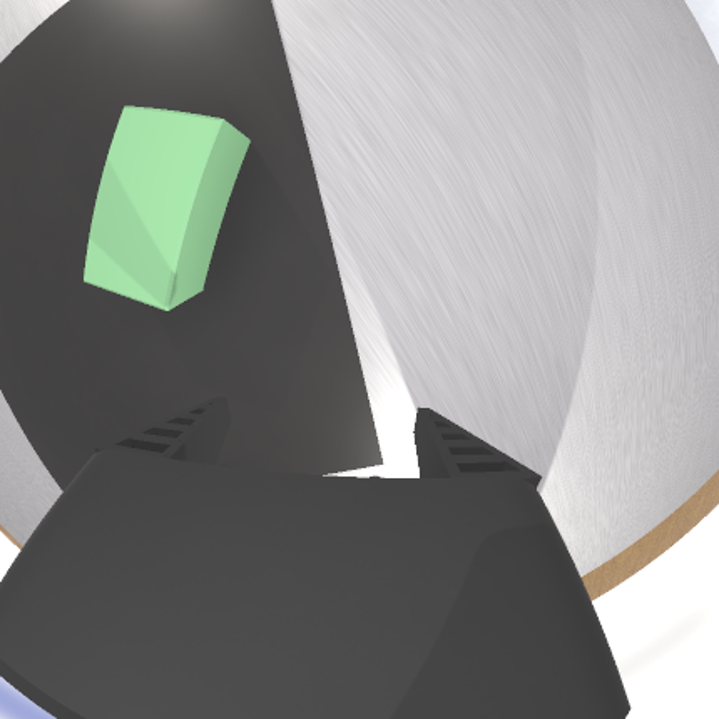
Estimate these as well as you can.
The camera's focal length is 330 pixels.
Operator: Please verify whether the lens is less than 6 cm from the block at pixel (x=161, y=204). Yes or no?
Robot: No
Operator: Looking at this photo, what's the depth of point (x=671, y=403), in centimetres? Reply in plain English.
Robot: The distance between the lens and point (x=671, y=403) is 23.0 cm.
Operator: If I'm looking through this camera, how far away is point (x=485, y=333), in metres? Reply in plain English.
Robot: The range from the camera to point (x=485, y=333) is 0.194 m.
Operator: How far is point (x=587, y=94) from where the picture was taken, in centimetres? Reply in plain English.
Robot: The estimated depth of point (x=587, y=94) from the camera is 13.0 cm.
